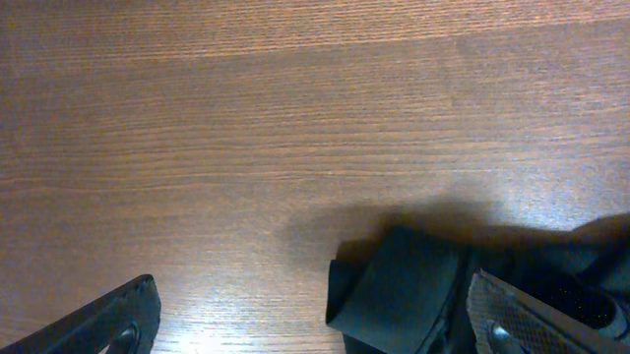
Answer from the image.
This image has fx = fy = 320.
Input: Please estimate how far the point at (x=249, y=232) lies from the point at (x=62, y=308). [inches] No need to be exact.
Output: They're about 8 in apart.
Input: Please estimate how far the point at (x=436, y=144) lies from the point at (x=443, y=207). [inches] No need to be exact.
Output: They're about 2 in apart.
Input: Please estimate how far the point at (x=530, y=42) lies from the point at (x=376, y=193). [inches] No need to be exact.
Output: They're about 6 in apart.
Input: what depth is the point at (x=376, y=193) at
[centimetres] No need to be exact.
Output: Estimated at 26 cm.
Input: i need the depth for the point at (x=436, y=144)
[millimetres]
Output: The point at (x=436, y=144) sits about 254 mm away.
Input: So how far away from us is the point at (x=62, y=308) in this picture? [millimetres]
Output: About 305 mm.
